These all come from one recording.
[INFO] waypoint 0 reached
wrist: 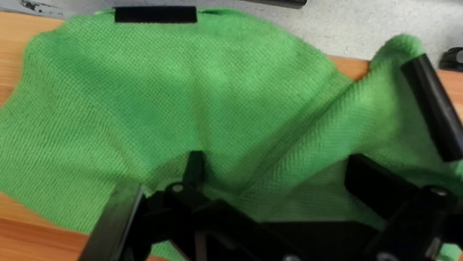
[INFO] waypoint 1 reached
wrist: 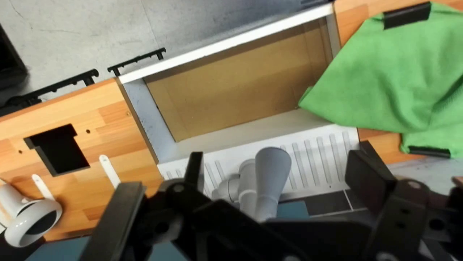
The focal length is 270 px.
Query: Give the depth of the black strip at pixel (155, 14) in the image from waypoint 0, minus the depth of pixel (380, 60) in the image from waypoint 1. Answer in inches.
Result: -7.2 in
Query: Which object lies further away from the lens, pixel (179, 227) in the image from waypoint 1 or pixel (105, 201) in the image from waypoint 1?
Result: pixel (105, 201) in the image from waypoint 1
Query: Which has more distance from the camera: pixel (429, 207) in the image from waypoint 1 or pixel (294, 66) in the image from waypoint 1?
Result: pixel (294, 66) in the image from waypoint 1
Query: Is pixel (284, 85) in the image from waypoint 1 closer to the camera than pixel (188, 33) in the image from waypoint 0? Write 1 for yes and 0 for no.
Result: 0
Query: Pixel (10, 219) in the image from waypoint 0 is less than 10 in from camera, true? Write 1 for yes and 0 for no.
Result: 1
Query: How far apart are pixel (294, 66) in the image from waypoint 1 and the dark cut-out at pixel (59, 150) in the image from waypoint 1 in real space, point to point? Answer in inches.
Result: 18.1 in
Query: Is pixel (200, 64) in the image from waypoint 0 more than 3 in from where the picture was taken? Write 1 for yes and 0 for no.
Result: 1
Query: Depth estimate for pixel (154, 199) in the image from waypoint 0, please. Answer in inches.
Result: 4.5 in
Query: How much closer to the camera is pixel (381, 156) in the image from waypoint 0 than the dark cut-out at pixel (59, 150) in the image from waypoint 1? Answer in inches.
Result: 13.9 in
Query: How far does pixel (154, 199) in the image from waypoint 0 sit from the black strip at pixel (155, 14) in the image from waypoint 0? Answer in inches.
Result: 4.1 in
